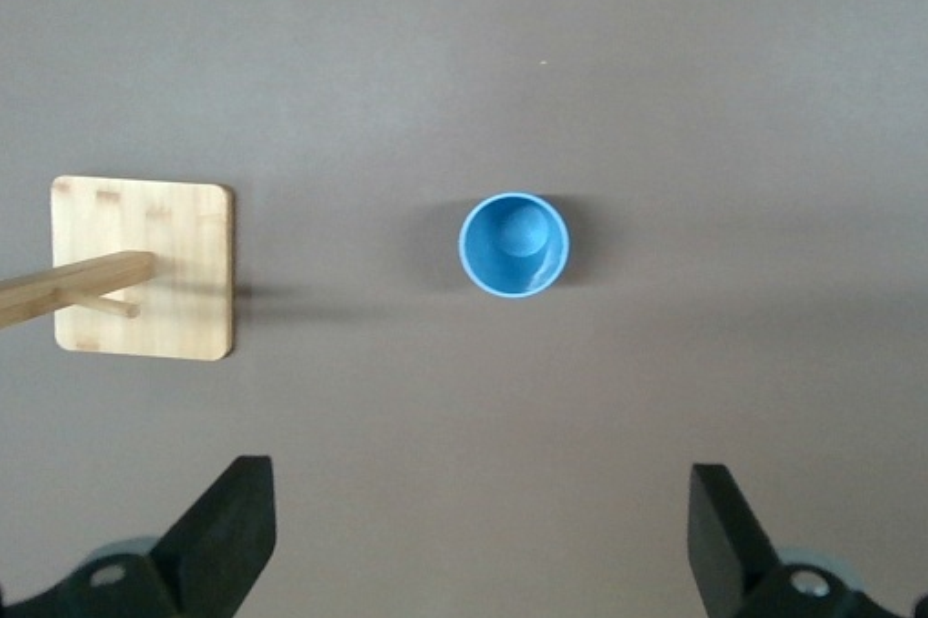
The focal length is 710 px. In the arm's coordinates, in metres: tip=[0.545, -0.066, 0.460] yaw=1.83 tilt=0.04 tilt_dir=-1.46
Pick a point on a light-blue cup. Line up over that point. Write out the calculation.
Light-blue cup: pixel (515, 237)
Going straight down, the gripper lands at: (534, 268)
Error right in the image ≈ -0.016 m
Error up in the image ≈ 0.024 m
Image right, in the arm's axes = (cos(yaw), sin(yaw)) = (cos(1.83), sin(1.83)) = (-0.256, 0.967)
Image up, in the arm's axes = (-sin(yaw), cos(yaw)) = (-0.967, -0.256)
Move = error right · image right + error up · image up = -0.016 · (-0.256, 0.967) + 0.024 · (-0.967, -0.256) = (-0.019, -0.022) m
Target = tip + move = (0.545, -0.066) + (-0.019, -0.022) = (0.526, -0.088) m
Length of the move = √((-0.019)² + (-0.022)²) = 0.029 m
Lined up before the move (within 0.02 m)? 0.029 ≥ 0.02, so no
